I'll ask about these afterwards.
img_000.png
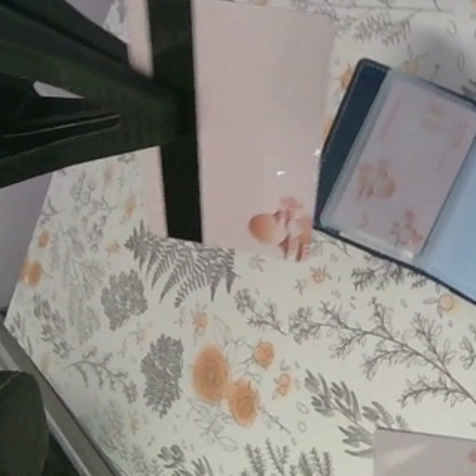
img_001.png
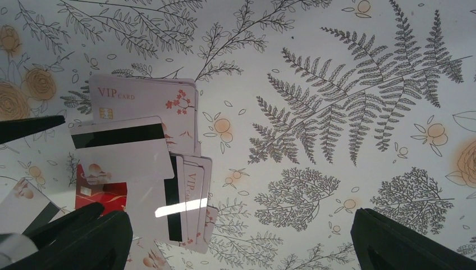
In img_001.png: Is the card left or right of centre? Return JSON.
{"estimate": "left"}
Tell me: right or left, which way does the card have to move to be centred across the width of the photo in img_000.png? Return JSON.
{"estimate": "left"}
